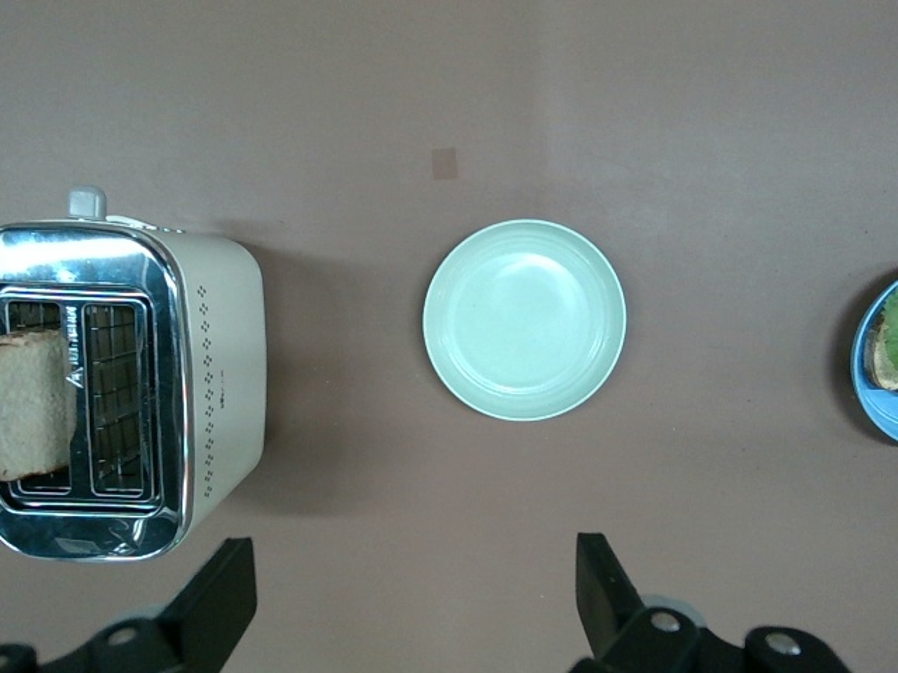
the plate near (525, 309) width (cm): 20.0
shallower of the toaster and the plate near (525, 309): toaster
